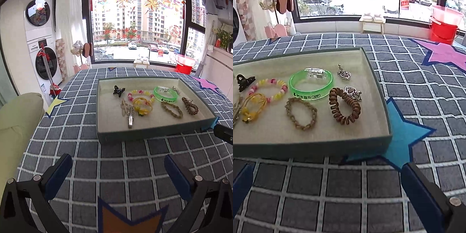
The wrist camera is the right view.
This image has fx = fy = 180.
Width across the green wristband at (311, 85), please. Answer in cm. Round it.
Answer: 7
